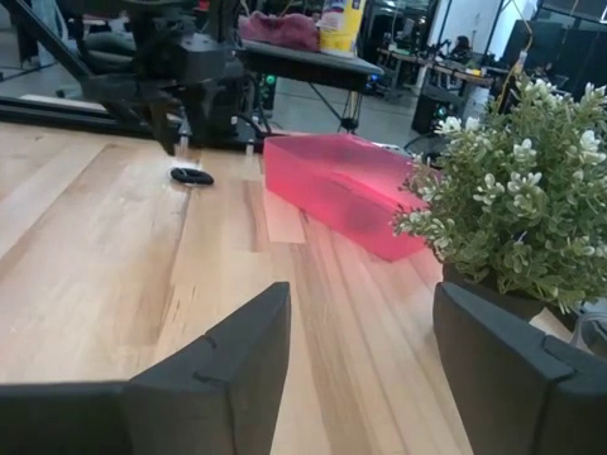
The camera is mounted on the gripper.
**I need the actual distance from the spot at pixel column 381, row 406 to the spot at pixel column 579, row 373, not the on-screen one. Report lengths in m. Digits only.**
0.245

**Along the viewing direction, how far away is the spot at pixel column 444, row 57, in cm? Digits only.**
469.1

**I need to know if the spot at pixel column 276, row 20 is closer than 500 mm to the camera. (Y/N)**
N

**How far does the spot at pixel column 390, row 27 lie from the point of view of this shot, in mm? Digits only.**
4730

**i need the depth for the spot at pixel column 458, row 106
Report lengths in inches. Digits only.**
183.4

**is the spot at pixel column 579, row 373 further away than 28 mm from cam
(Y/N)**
Y

